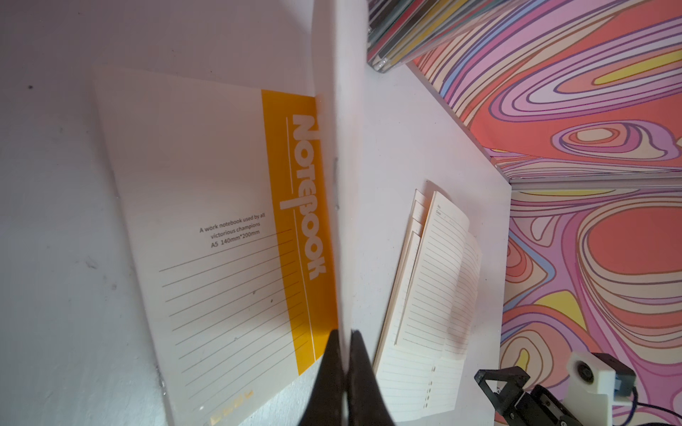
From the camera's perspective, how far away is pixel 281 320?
192mm

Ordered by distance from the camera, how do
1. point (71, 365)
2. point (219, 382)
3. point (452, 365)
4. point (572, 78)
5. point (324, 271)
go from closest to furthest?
point (71, 365) → point (219, 382) → point (324, 271) → point (572, 78) → point (452, 365)

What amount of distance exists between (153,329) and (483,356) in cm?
69.1

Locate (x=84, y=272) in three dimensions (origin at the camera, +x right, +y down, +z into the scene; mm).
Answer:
(-126, 29, 116)

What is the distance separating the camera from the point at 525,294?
28.75 inches

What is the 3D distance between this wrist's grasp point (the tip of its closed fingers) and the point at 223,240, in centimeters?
10.7

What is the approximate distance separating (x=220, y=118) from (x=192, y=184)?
0.044 meters

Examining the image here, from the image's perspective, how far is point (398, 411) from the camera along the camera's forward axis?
0.317 m

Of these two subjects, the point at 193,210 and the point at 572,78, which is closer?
the point at 193,210

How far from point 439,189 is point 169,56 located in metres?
0.364

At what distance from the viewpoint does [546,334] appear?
681 mm

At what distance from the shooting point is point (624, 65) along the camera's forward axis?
0.319 metres

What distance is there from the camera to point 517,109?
0.437m

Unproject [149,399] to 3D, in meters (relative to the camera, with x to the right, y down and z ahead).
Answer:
(-0.110, 0.101, 0.135)

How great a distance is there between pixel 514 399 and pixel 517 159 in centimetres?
53.7

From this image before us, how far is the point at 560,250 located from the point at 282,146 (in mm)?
862

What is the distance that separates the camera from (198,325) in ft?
0.493

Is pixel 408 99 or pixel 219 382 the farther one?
pixel 408 99

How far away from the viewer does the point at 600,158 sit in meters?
0.567

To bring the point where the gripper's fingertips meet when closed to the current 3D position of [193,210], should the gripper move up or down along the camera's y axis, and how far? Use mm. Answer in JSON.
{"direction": "up", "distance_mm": 50}

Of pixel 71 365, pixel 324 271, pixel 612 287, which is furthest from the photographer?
pixel 612 287

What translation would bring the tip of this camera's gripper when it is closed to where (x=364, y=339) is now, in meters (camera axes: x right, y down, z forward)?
(0.025, 0.086, 0.173)

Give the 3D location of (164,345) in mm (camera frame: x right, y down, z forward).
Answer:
(-104, 74, 138)

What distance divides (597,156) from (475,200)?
0.339 meters

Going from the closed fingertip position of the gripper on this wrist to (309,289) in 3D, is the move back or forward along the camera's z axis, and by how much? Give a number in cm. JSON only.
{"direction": "forward", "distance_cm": 11.2}

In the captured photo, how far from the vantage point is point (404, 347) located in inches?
12.44
